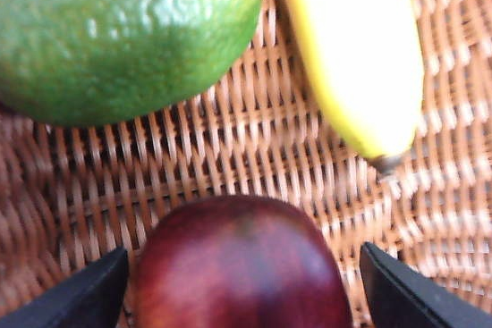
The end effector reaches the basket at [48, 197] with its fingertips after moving 7cm left, 1cm up and 2cm forward.
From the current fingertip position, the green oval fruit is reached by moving 4cm left, 6cm up and 1cm back.
